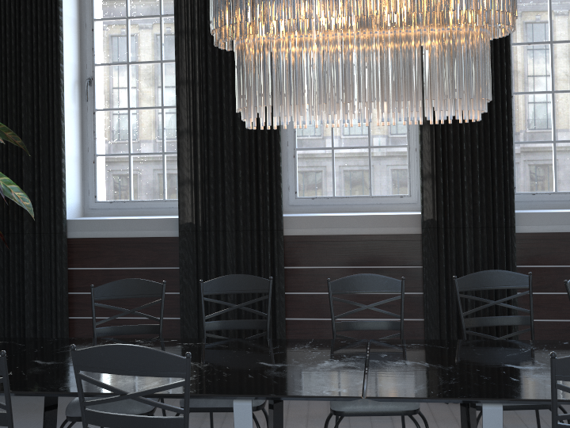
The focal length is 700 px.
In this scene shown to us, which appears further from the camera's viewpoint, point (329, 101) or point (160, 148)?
point (160, 148)

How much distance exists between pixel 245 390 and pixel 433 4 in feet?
5.26

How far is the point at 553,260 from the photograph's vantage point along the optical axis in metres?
4.52

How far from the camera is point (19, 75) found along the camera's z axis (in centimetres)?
495

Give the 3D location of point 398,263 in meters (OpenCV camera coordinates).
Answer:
(0.75, 0.33, 4.68)

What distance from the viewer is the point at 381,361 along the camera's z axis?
297cm

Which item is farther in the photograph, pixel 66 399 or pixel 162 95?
pixel 162 95

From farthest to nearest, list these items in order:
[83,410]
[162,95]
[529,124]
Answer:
[162,95] → [529,124] → [83,410]

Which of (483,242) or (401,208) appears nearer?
(483,242)

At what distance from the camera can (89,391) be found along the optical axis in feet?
8.75

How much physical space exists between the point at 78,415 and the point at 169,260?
1693mm

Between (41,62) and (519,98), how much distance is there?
338 centimetres

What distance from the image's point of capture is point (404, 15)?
2.64 metres

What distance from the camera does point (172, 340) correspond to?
11.4 ft

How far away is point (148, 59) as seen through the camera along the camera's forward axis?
17.2 feet

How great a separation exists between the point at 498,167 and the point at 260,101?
2250 millimetres

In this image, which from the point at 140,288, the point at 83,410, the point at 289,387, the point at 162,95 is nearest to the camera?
the point at 83,410

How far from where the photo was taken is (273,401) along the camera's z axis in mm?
3311

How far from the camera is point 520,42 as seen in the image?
4.82 meters

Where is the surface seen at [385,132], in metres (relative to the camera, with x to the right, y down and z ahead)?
(0.72, -0.58, 5.00)

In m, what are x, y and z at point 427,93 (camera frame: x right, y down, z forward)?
(0.56, -0.47, 2.69)

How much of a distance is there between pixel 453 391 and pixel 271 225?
2413 mm

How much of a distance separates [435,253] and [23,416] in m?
2.83
